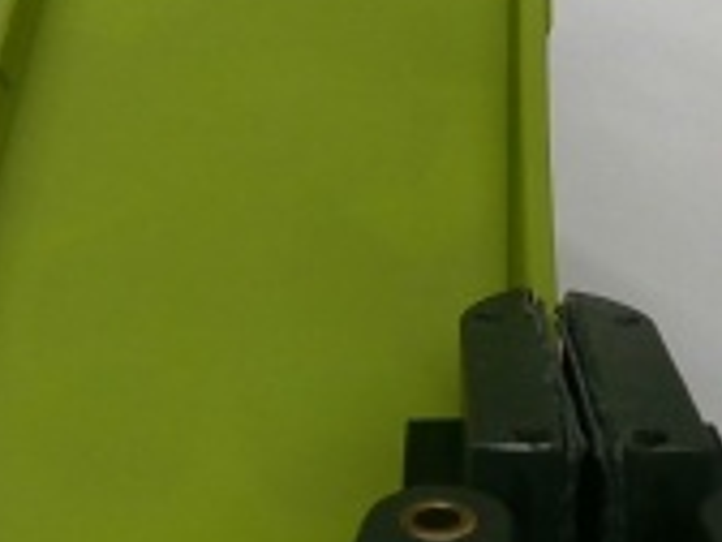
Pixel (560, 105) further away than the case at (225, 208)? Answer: Yes.
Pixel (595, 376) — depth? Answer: 8.2 centimeters or so.
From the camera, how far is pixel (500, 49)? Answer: It's roughly 11.7 centimeters from the lens.
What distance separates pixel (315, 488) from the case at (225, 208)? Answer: They're about 3.2 centimeters apart.
